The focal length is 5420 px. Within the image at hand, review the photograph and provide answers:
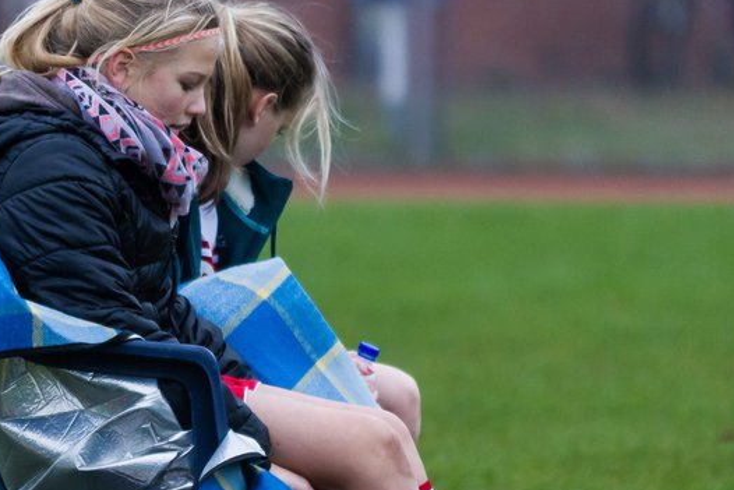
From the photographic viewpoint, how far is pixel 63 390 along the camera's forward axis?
8.55 meters

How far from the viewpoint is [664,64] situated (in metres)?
33.0

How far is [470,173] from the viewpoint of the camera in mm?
33884

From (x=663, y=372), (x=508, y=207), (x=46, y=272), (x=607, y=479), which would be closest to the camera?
(x=46, y=272)

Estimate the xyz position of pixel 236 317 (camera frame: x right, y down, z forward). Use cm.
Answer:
(-22, 12, 923)

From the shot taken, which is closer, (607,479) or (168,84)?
(168,84)

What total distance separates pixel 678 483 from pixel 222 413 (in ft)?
19.9

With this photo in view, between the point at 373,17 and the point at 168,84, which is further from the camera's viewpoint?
the point at 373,17

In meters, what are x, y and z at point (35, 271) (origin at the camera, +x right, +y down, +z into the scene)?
(-0.52, 0.04, 8.50)

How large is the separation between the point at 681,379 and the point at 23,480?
32.2 ft

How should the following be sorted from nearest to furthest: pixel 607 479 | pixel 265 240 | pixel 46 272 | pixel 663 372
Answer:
pixel 46 272, pixel 265 240, pixel 607 479, pixel 663 372

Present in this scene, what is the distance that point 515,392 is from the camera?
1771 centimetres

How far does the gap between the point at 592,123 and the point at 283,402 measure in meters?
25.1

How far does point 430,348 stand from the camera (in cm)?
1979

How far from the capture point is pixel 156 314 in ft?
29.1

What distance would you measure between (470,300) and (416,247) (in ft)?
12.7

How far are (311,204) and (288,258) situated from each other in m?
6.00

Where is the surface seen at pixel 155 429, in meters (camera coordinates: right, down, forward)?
(-0.33, 0.29, 8.48)

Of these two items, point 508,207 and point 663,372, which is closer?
point 663,372

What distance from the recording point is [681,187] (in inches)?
1307

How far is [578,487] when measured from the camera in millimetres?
14253

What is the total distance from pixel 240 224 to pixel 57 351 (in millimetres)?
1689

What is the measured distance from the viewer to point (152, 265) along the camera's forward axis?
8884 mm
